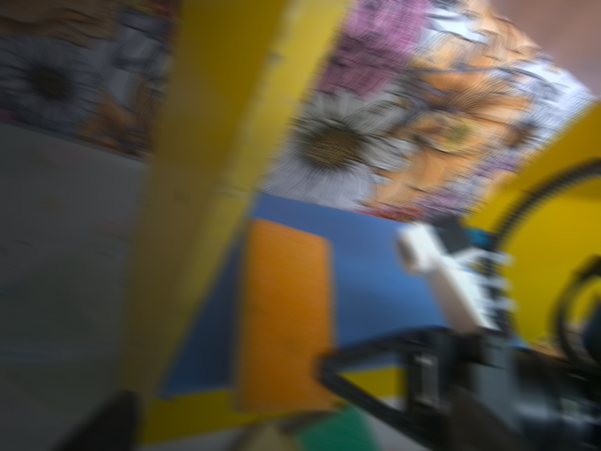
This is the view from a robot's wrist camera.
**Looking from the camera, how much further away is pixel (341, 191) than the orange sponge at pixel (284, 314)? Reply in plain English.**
The extra depth of pixel (341, 191) over the orange sponge at pixel (284, 314) is 47.3 centimeters.

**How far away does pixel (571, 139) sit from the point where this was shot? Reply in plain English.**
The distance between the camera and pixel (571, 139) comes out to 43.5 centimeters.

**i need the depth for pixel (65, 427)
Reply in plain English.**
Measured from the camera, pixel (65, 427) is 27.3 centimeters away.

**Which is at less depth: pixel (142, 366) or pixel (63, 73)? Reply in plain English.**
The nearer to the camera, of pixel (142, 366) and pixel (63, 73), is pixel (142, 366).

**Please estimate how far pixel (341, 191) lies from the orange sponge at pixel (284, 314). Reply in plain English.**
The orange sponge at pixel (284, 314) lies at a distance from pixel (341, 191) of about 49.9 centimeters.

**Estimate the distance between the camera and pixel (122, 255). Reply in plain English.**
The depth of pixel (122, 255) is 39.8 centimeters.

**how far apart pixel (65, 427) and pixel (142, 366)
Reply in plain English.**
Measured point to point, pixel (65, 427) and pixel (142, 366) are 17.0 centimeters apart.

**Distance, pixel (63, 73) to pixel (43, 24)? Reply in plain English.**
A string stretched from pixel (63, 73) to pixel (43, 24) would measure 5.7 centimeters.

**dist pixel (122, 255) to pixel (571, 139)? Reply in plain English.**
The distance from pixel (122, 255) to pixel (571, 139) is 61.1 centimeters.

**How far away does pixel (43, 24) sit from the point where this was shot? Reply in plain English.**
In camera coordinates, pixel (43, 24) has a depth of 40.1 centimeters.

